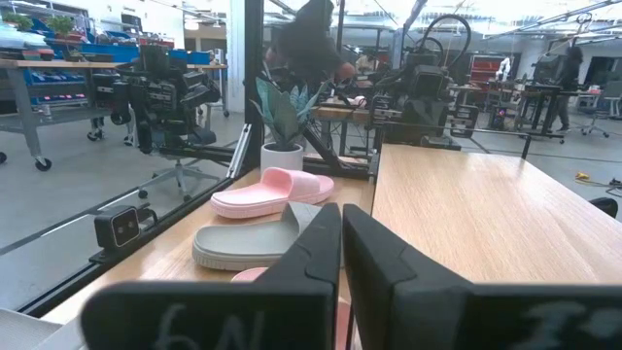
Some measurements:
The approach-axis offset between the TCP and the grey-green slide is 26.2cm.
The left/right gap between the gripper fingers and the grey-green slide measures 10.6cm left.
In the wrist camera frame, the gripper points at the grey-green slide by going down.
